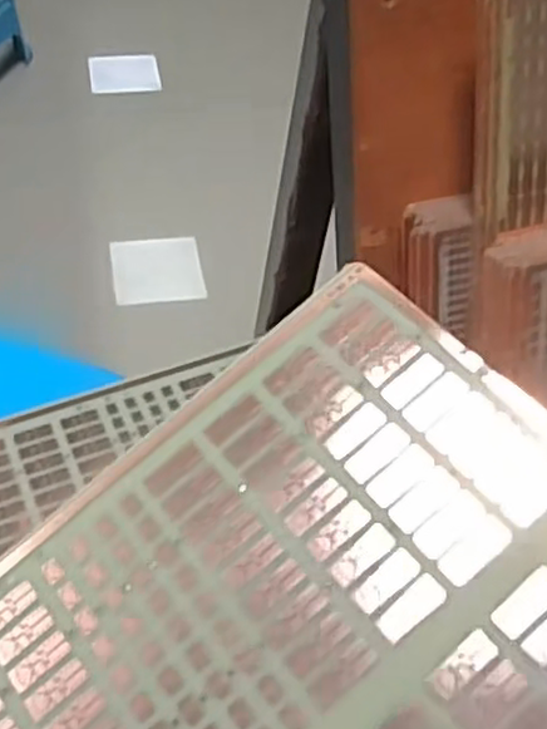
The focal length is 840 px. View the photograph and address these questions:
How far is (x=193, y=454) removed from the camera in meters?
0.327

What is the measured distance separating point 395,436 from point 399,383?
0.069 ft

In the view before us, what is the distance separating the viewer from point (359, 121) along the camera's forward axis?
1.942 ft

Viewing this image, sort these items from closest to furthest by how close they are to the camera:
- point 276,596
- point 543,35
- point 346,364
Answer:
1. point 276,596
2. point 346,364
3. point 543,35

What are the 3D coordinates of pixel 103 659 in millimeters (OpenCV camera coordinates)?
(-61, 105, 303)

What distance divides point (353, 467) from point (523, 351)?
0.317 m

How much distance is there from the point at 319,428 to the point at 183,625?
87 millimetres

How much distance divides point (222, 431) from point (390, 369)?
0.069m

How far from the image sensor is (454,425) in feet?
1.045

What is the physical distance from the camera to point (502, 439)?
31.4 cm

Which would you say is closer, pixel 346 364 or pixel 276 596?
pixel 276 596

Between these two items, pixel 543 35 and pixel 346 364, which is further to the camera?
pixel 543 35

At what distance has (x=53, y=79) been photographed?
155.3 centimetres

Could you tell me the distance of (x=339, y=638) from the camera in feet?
0.964

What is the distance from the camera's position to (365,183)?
2.017 ft

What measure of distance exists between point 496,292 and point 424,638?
0.338 meters

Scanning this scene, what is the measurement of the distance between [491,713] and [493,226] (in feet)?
1.249

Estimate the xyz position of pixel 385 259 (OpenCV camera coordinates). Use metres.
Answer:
(0.082, -0.079, 0.636)

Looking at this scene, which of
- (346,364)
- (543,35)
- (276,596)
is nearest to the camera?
(276,596)

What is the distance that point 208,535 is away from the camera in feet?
1.039

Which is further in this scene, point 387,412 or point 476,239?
point 476,239

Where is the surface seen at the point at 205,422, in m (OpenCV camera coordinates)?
(-0.028, 0.022, 0.333)

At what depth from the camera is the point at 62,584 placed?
0.313m
